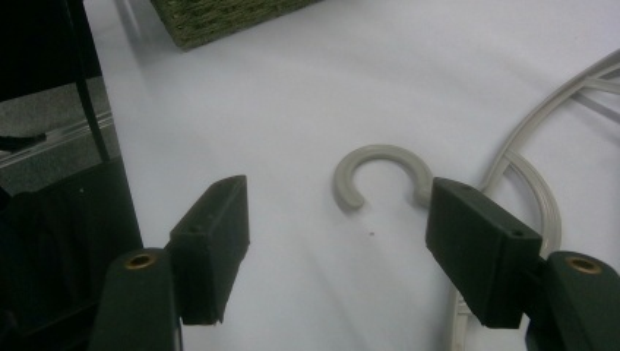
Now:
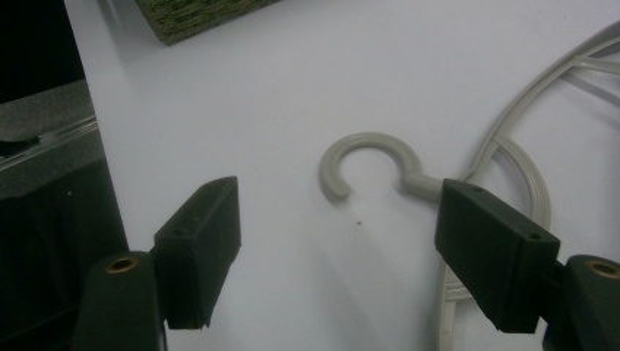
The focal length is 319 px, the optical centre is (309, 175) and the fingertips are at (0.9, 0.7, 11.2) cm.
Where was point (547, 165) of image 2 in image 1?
[558, 184]
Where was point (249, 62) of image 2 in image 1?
[264, 70]
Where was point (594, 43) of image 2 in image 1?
[604, 65]
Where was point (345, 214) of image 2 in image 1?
[358, 224]
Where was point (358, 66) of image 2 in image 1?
[372, 79]
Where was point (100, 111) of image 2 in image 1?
[116, 111]
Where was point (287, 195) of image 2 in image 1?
[300, 203]
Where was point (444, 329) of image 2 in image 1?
[456, 343]
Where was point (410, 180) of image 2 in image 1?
[422, 193]
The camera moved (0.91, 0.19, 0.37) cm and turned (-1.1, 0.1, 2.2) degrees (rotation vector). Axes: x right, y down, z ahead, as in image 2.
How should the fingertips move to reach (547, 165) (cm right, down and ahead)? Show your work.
Match in image 1: (558, 184)
Lens distortion: small
With the camera's turn undone = (558, 184) rotated by (1.1, -0.1, -2.2) degrees = (557, 168)
Shift in x = 557 - 547 = 10 px
Pixels from centre = 557 - 309 = 248 px
Depth = (focal length * move right - pixels from centre * move ahead) / shift = (319 * 0.91 - 248 * 0.37) / 10 = (290.29 - 91.76) / 10 = 198.53 / 10 = 19.9 cm
Right of the camera = (x - centre x) * depth / focal length = (547 - 309) * 19.9 / 319 = 14.8 cm
Down from the camera = (y - centre y) * depth / focal length = (165 - 175) * 19.9 / 319 = -0.6 cm
Offset = (right, down, depth) - fingertips = (14.8, -0.6, 19.9) - (0.9, 0.7, 11.2) = (13.9, -1.3, 8.7) cm
Would closing now pinch that exact spot? no
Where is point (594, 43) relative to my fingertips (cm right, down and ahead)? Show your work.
Match in image 1: (604, 65)
Lens distortion: small
With the camera's turn undone = (604, 65) rotated by (1.1, -0.1, -2.2) degrees = (601, 47)
Shift in x = 601 - 594 = 7 px, too small to triangulate
Depth: about 24.3 cm
Right of the camera: about 21.9 cm
Down from the camera: about -10.1 cm
Offset = (right, down, depth) - fingertips = (21.9, -10.1, 24.3) - (0.9, 0.7, 11.2) = (21.0, -10.8, 13.1) cm
Would closing now pinch that exact spot? no
